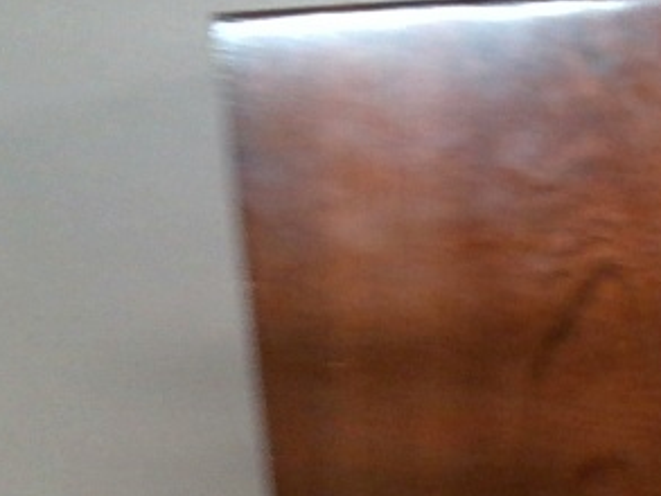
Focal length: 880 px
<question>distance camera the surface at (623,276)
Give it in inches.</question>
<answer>14.4 inches</answer>
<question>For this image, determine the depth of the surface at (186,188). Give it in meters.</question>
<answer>0.599 meters</answer>
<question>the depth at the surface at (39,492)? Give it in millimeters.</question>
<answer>641 millimeters</answer>
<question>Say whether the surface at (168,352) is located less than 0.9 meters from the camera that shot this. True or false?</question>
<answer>true</answer>
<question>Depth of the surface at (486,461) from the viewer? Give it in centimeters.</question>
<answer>38.4 centimeters</answer>
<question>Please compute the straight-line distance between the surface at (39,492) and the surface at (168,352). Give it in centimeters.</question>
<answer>14.2 centimeters</answer>
